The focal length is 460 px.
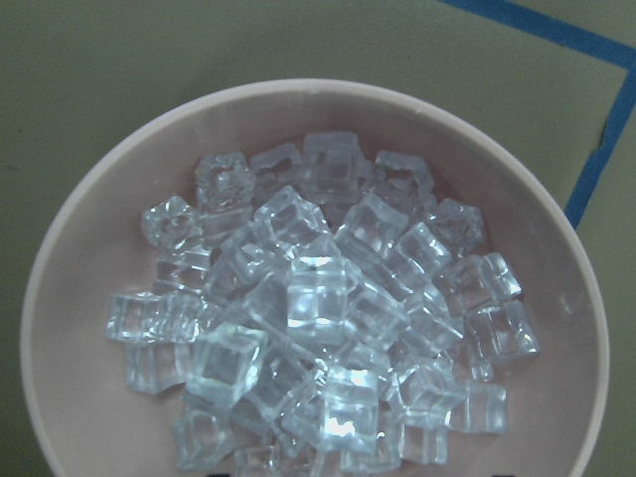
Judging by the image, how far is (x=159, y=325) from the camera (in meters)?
0.20

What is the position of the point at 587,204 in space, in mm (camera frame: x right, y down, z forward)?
(137, -17, 235)

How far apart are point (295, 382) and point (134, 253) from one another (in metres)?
0.09

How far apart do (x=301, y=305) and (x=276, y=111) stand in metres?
0.07

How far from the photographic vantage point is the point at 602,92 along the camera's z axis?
22.4cm

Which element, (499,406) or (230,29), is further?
(230,29)

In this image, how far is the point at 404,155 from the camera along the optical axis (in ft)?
0.61

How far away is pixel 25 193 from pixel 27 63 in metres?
0.07

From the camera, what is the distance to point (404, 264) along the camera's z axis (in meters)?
0.19

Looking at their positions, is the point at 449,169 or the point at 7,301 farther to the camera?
the point at 7,301

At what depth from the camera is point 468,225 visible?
7.52 inches

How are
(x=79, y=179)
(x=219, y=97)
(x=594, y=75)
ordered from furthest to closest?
(x=79, y=179), (x=594, y=75), (x=219, y=97)

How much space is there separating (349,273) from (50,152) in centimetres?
17.8

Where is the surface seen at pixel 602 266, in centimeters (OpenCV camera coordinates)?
(14.9, 1.6, 24.0)

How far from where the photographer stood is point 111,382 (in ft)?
0.66

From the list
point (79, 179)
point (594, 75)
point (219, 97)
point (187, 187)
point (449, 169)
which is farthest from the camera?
point (79, 179)

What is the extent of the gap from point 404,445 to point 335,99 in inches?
6.06

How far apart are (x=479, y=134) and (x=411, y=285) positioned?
0.07 m

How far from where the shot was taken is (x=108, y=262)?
18.8 centimetres

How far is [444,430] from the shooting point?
205mm

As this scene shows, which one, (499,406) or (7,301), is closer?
(499,406)

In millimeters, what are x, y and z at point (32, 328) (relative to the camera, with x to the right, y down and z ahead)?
(-101, 32, 161)

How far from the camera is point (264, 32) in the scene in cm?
22.7
